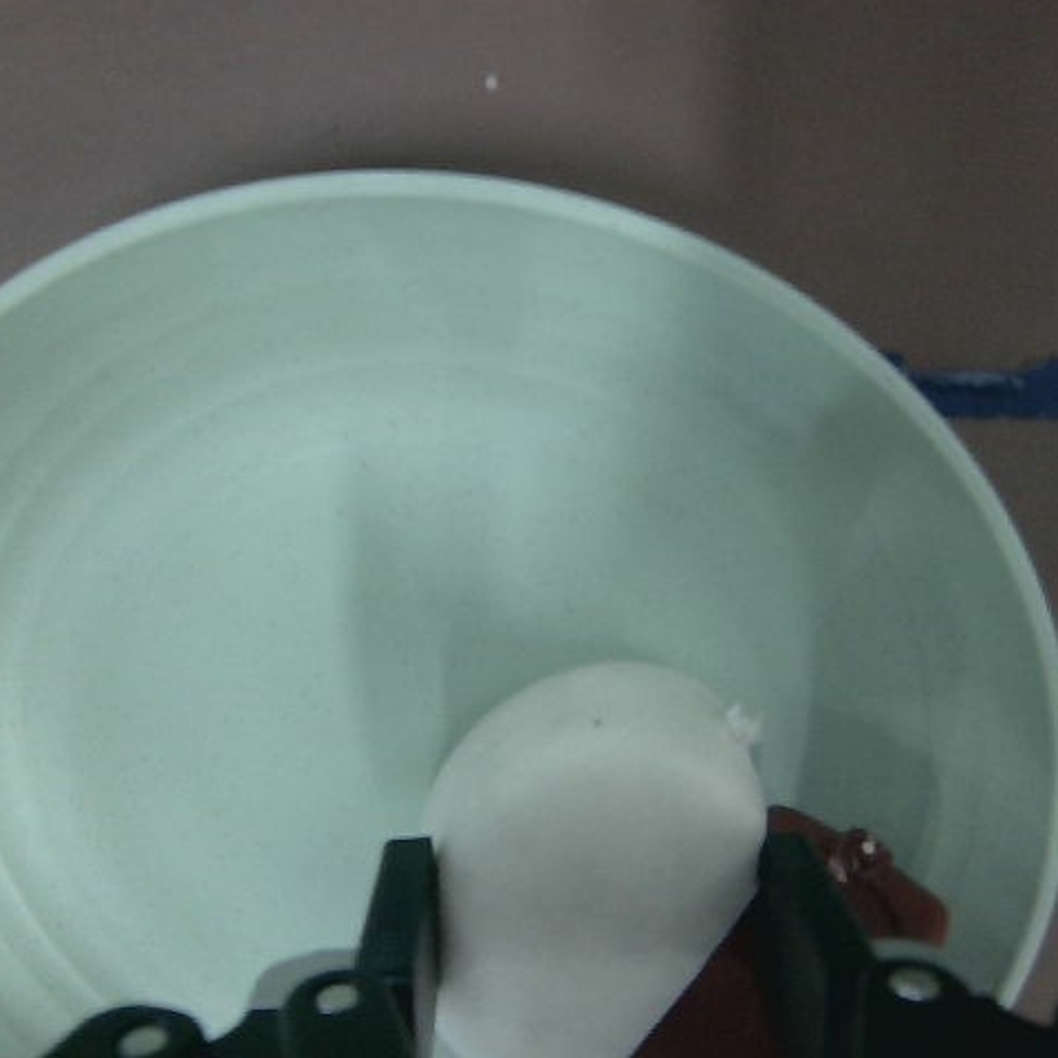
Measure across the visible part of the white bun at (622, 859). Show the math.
Physical span ≈ 4.6 cm
Edge pixels: (439, 859), (757, 859)
Span in the image = 757 − 439 = 318 px
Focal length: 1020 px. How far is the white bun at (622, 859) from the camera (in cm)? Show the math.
Distance from the camera = focal length × physical span ÷ span in the image = 1020 × 4.6 ÷ 318 = 14.8 cm
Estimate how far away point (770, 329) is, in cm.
13.9
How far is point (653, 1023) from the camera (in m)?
0.152
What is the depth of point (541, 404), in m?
0.158
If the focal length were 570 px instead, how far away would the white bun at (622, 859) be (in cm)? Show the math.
Distance from the camera = focal length × physical span ÷ span in the image = 570 × 4.6 ÷ 318 = 8.2 cm
